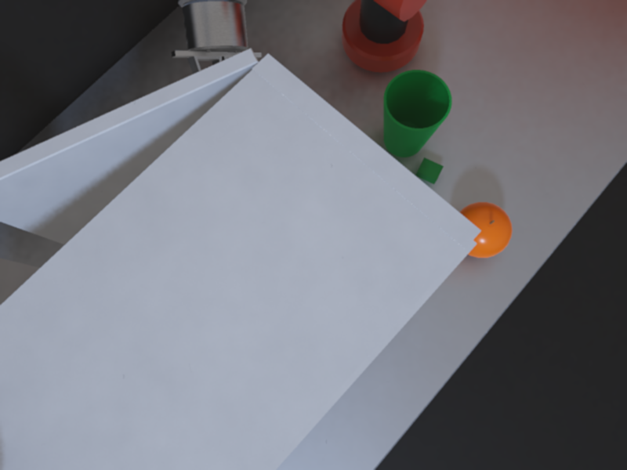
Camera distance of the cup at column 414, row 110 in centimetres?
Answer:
60.1 cm.
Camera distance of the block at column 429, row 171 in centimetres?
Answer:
59.8 cm.
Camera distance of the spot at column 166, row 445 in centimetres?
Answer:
27.7 cm.
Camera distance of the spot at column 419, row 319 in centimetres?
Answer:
57.0 cm.
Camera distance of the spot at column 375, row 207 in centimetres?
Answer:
30.6 cm.
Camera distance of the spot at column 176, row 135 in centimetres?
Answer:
37.4 cm.
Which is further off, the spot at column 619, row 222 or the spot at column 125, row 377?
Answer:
The spot at column 619, row 222.
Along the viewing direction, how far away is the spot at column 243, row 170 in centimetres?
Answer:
31.6 cm.
